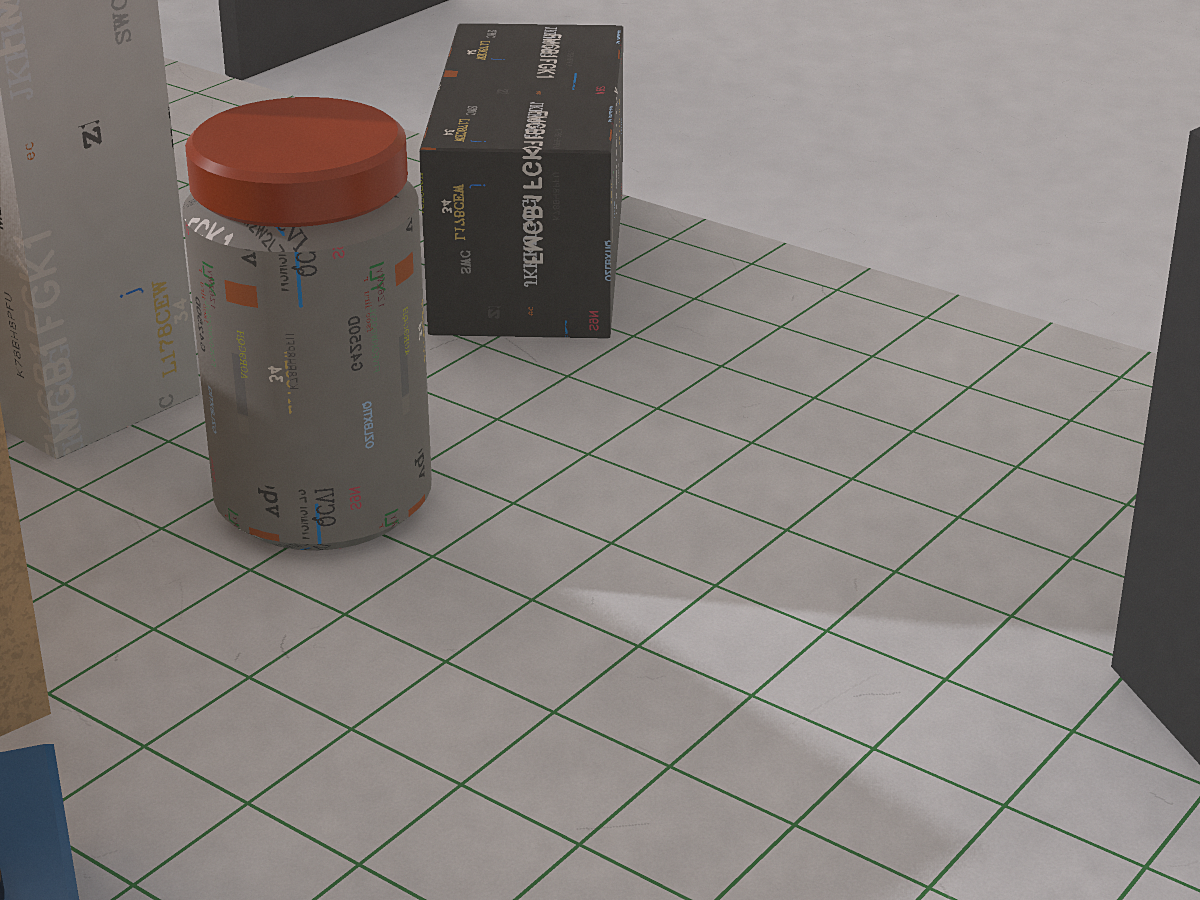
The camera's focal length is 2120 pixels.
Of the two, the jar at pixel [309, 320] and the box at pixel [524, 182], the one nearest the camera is the jar.
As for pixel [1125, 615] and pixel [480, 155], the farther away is pixel [480, 155].
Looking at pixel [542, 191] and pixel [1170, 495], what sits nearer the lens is pixel [1170, 495].
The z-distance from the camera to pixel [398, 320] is 0.572 m.
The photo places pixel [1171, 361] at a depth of 0.496 m.
